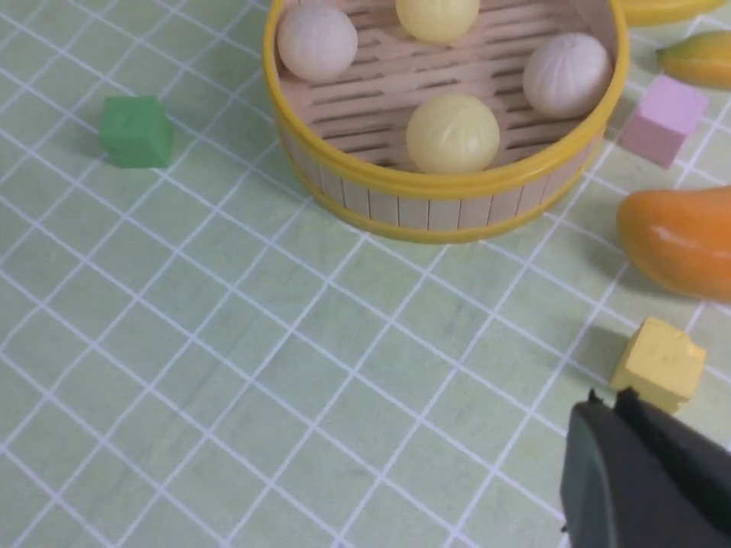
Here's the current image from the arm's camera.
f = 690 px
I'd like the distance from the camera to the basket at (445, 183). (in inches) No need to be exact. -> In this image, the depth of the basket at (445, 183) is roughly 15 inches.
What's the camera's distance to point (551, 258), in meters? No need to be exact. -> The camera sees point (551, 258) at a depth of 0.43 meters.
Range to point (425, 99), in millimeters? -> Point (425, 99) sits 458 millimeters from the camera.
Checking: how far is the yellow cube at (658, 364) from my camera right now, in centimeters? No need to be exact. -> The distance from the camera to the yellow cube at (658, 364) is 37 centimeters.
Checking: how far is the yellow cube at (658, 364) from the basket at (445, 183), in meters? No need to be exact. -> The direct distance between the yellow cube at (658, 364) and the basket at (445, 183) works out to 0.15 meters.
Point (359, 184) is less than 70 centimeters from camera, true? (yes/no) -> Yes
